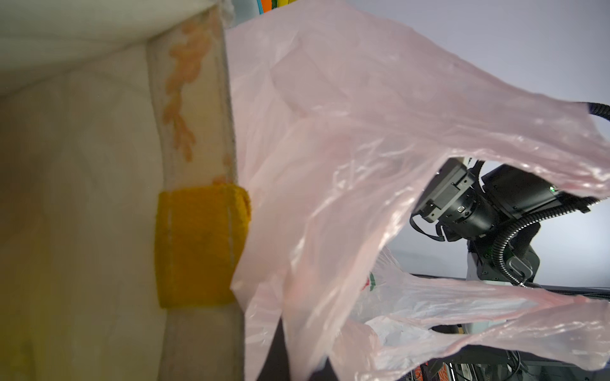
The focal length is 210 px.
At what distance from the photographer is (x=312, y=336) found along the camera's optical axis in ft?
0.230

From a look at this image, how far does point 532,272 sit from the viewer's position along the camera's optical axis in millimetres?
270

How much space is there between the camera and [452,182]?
0.719 feet

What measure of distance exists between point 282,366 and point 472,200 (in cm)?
28.6

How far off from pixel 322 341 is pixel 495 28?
0.694 meters

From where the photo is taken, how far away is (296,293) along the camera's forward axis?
85 mm

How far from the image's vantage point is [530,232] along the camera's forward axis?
0.835 feet

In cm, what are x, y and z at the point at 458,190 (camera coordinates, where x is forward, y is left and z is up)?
(22.5, -16.7, -0.3)

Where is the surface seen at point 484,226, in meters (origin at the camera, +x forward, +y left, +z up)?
(0.264, -0.228, -0.044)

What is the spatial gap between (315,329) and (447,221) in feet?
0.847

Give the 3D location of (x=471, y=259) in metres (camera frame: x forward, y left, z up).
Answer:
(0.316, -0.254, -0.099)

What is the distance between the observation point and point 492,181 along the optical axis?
255 mm

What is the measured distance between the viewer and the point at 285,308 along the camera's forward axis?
0.268ft

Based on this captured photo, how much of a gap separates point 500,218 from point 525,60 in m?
0.447

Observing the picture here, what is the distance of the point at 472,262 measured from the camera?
31.4 cm

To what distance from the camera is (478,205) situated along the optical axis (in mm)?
255
